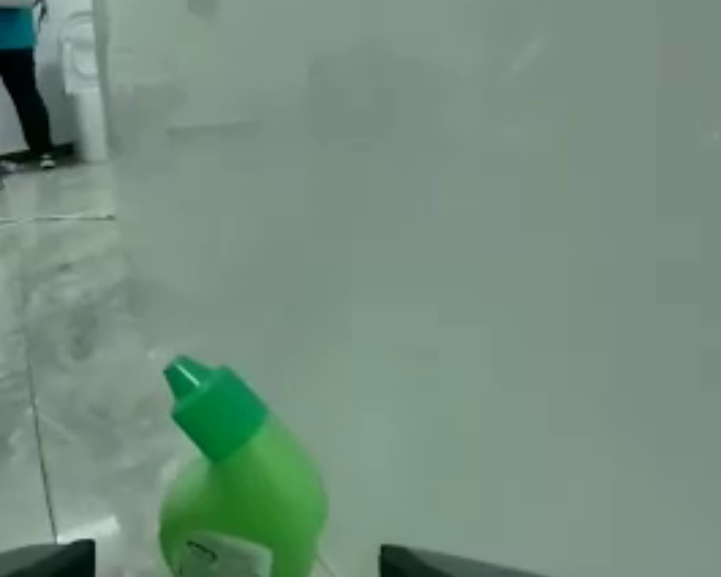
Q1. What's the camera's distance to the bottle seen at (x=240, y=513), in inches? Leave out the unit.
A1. 5.6

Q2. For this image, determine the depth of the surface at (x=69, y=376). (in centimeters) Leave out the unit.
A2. 44.6

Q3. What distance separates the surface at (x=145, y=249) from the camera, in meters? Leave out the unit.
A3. 0.525

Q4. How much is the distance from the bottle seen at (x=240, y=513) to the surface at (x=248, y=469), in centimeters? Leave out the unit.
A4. 2.1

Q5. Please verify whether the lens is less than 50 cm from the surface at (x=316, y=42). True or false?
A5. True.

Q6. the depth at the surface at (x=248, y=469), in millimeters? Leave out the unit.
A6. 140

